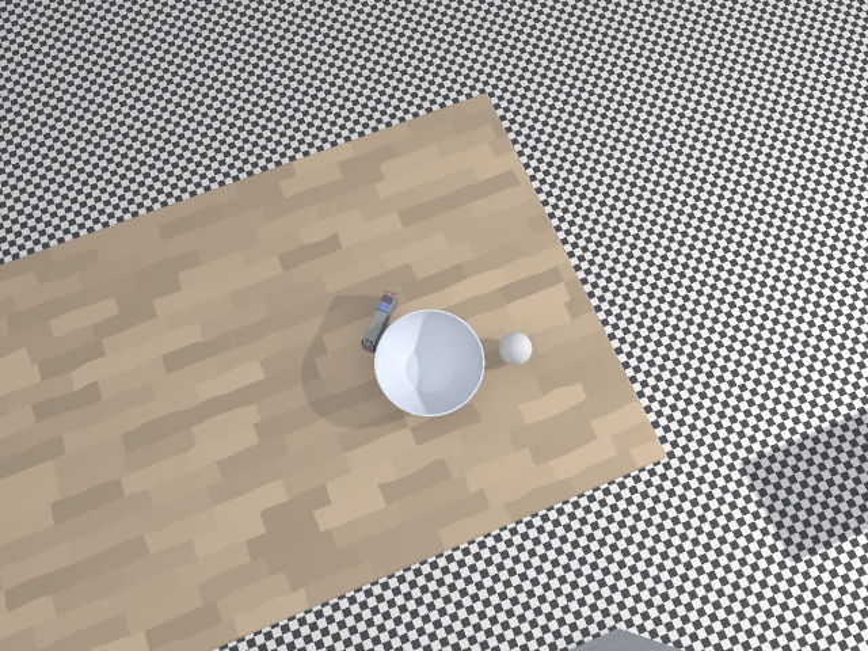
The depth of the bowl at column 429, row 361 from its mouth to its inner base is 4cm.
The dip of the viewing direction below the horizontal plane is 73°.
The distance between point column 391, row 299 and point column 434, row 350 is 9cm.
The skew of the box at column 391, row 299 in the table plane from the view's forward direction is 23°.
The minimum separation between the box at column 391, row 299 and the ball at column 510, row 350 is 15cm.
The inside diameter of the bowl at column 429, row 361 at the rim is 13cm.
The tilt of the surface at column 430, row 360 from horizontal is 0°.
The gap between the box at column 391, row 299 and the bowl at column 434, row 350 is 1cm.
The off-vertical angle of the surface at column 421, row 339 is 61°.
